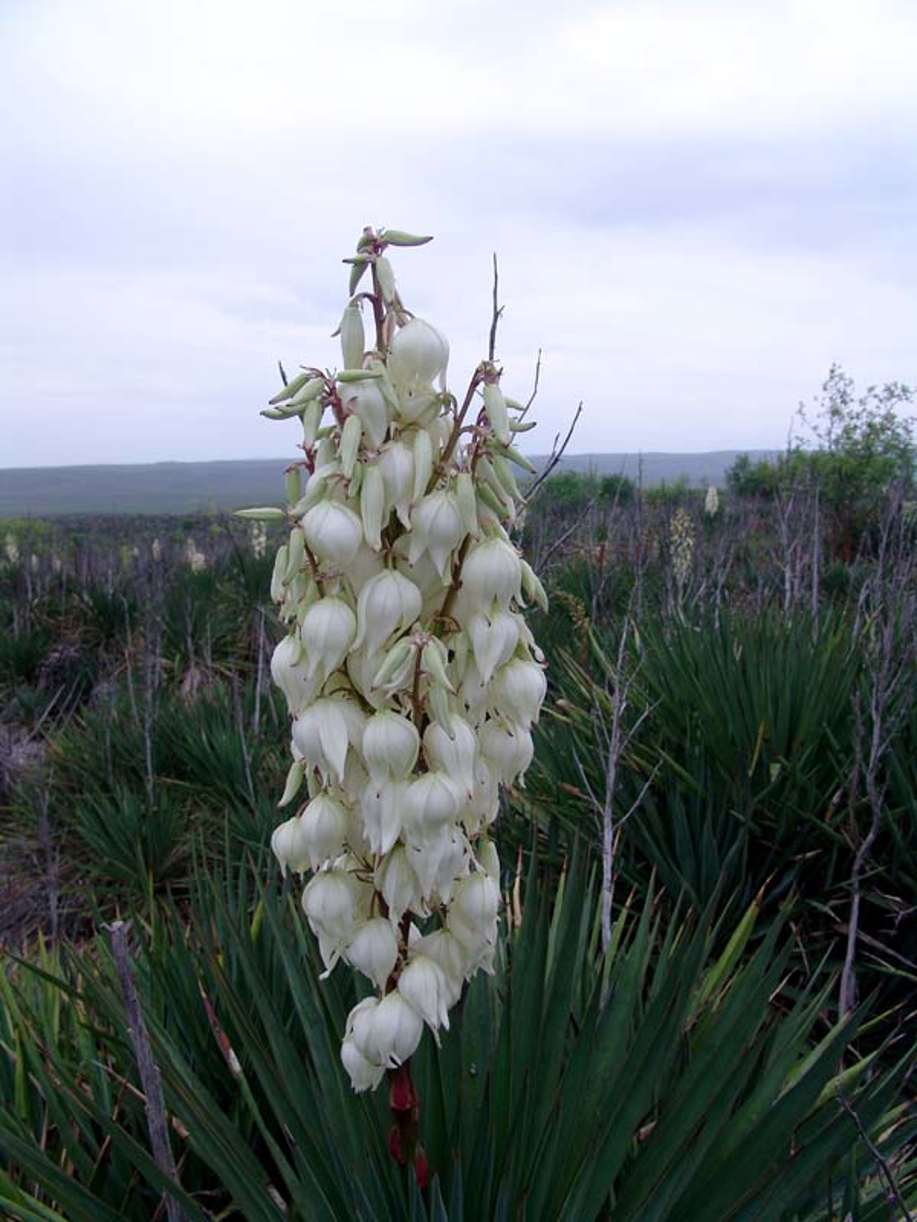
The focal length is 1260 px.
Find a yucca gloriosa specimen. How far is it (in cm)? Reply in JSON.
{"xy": [405, 665], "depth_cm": 73.2}
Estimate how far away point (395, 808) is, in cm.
74.2
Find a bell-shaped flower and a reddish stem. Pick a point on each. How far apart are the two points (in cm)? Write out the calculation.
Bell-shaped flower: at (335, 909), depth ≈ 77.1 cm
Reddish stem: at (405, 1123), depth ≈ 81.4 cm
Difference across the image ≈ 15.4 cm
Depth difference = 81.4 - 77.1 = 4.3 cm
Distance = sqrt(difference across the image^2 + depth difference^2) = sqrt(15.4^2 + 4.3^2) = 16.0 cm
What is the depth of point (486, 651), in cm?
76.0
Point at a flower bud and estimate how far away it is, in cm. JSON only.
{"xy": [436, 530], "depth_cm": 74.0}
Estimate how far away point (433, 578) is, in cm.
78.0
